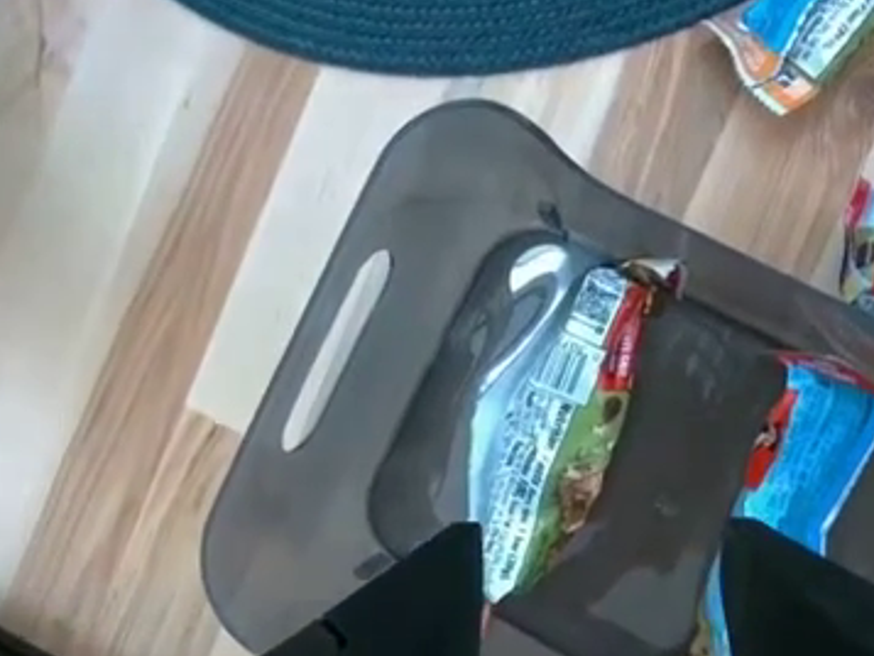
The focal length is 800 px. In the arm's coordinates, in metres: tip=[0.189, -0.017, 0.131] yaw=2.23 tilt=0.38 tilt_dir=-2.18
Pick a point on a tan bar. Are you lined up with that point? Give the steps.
Tan bar: at (566, 427)
Where the gripper would land: (620, 487)
Error right in the image ≈ -0.015 m
Error up in the image ≈ 0.019 m
Image right, in the arm's axes = (cos(yaw), sin(yaw)) = (cos(2.23), sin(2.23)) = (-0.612, 0.790)
Image up, in the arm's axes = (-sin(yaw), cos(yaw)) = (-0.790, -0.612)
Move = error right × image right + error up × image up = -0.015 × (-0.612, 0.790) + 0.019 × (-0.790, -0.612) = (-0.006, -0.023) m
Goal = tip + move = (0.189, -0.017) + (-0.006, -0.023) = (0.183, -0.040) m
Distance to move = √((-0.006)² + (-0.023)²) = 0.024 m
Lined up (within 0.02 m)? 0.024 ≥ 0.02, so no
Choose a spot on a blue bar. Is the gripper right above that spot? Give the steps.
Blue bar: at (811, 451)
Where the gripper would land: (620, 487)
Error right in the image ≈ 0.051 m
Error up in the image ≈ 0.012 m
Image right, in the arm's axes = (cos(yaw), sin(yaw)) = (cos(2.23), sin(2.23)) = (-0.612, 0.790)
Image up, in the arm's axes = (-sin(yaw), cos(yaw)) = (-0.790, -0.612)
Move = error right × image right + error up × image up = 0.051 × (-0.612, 0.790) + 0.012 × (-0.790, -0.612) = (-0.041, 0.033) m
Goal = tip + move = (0.189, -0.017) + (-0.041, 0.033) = (0.148, 0.016) m
Distance to move = √((-0.041)² + 0.033²) = 0.053 m
Lined up (within 0.02 m)? 0.053 ≥ 0.02, so no
